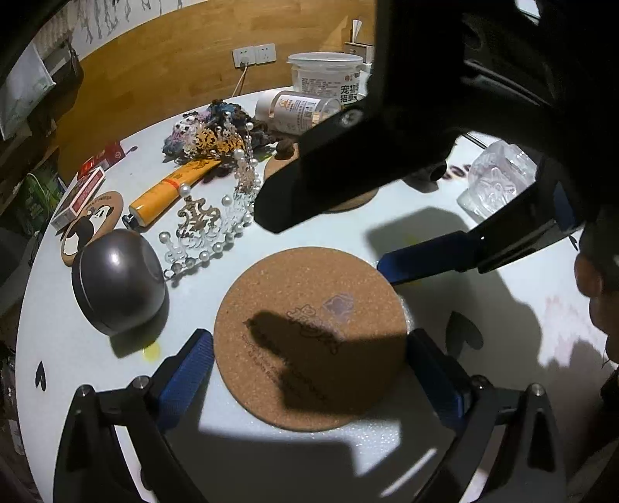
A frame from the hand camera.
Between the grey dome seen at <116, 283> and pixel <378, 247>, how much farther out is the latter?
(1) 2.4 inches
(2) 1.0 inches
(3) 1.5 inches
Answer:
(1)
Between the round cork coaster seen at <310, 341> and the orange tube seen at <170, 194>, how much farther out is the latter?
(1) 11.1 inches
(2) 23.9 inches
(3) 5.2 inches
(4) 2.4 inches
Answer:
(4)
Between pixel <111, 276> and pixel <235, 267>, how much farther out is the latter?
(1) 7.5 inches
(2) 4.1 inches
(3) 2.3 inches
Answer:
(3)
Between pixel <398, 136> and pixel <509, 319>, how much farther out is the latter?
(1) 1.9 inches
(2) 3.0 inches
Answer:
(2)
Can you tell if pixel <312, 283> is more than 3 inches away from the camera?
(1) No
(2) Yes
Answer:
(2)
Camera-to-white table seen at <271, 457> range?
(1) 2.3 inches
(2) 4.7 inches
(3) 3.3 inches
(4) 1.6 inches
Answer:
(3)
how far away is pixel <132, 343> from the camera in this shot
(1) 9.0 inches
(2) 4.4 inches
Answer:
(2)
